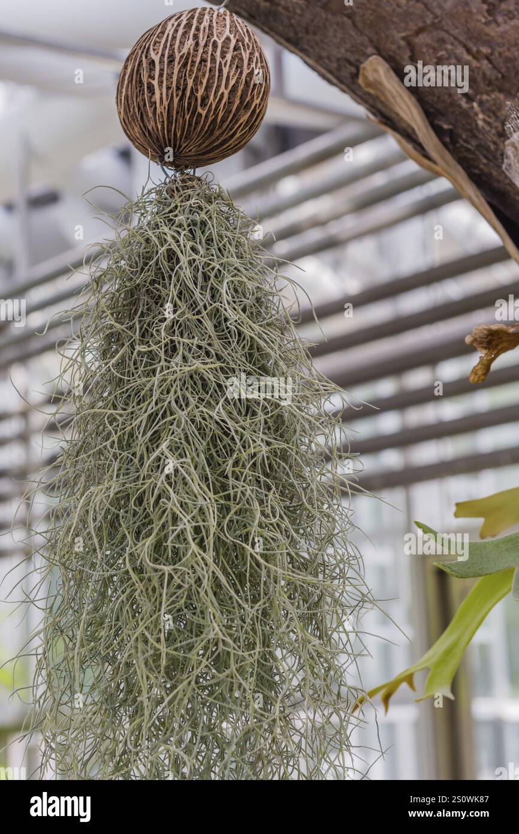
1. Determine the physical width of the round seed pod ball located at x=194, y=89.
7.7 centimeters
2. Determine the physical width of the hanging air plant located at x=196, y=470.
14.9 centimeters
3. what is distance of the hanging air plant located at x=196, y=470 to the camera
Looks like 61.9 centimeters.
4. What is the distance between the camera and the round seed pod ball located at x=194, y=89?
64.8 centimeters from the camera.
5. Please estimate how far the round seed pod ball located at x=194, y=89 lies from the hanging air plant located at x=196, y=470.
Close to 19.8 centimeters.
